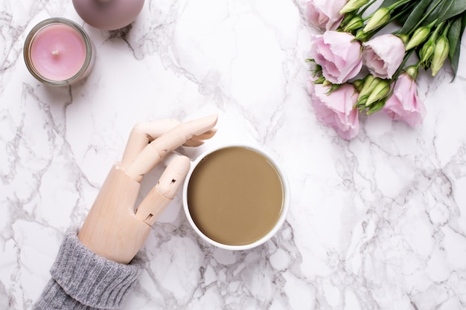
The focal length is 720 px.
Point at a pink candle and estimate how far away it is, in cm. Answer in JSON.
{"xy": [58, 52], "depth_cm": 69.0}
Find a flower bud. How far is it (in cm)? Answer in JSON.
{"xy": [440, 54], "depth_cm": 68.9}
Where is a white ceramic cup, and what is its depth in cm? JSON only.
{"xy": [283, 206], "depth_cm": 67.6}
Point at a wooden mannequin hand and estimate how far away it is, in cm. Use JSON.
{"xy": [124, 186], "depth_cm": 66.1}
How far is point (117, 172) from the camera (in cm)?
66.7
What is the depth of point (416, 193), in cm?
73.7
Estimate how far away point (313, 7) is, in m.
0.704
